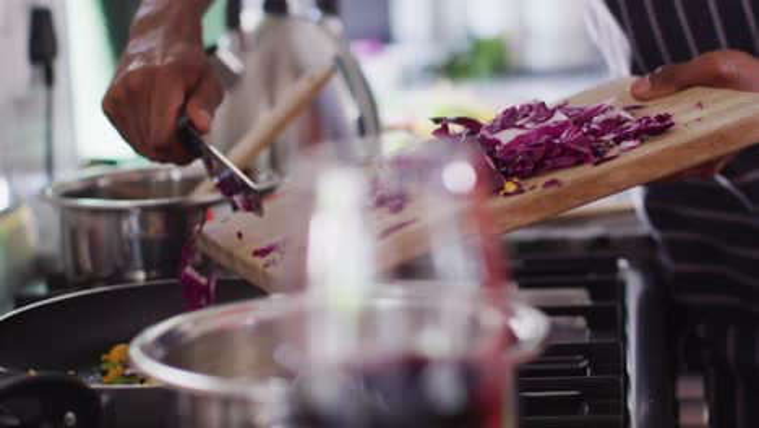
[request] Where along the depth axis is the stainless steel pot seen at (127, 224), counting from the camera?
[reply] Approx. 2.09 metres
